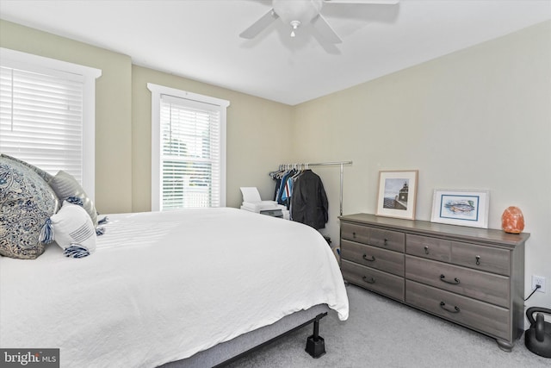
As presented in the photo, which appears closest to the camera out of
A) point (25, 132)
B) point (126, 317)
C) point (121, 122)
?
point (126, 317)

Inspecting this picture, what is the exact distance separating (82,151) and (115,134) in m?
0.35

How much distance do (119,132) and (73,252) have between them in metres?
1.94

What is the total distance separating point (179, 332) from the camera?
112cm

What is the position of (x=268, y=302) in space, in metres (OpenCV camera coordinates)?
(-0.04, 0.68, 1.43)

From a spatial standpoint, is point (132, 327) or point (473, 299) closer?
point (132, 327)

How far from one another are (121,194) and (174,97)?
4.41 ft

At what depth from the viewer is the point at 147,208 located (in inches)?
118

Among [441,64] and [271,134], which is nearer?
[441,64]

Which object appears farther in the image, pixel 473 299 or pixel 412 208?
pixel 412 208

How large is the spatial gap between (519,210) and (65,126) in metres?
4.15

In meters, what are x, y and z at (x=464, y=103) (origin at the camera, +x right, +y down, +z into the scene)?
(1.86, -0.79, 2.45)

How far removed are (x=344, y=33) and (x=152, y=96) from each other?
7.41 ft

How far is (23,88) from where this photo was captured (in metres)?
2.22

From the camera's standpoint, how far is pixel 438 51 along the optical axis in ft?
8.23

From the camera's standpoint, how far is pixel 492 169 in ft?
7.48

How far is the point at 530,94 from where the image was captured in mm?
2078

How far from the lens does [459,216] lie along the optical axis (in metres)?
2.42

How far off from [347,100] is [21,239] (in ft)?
11.6

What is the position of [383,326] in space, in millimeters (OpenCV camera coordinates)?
(918, 1207, 2117)

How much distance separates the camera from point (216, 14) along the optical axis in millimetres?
1995

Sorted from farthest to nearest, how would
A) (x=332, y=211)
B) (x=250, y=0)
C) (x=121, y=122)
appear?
(x=332, y=211) > (x=121, y=122) > (x=250, y=0)

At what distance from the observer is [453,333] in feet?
6.63
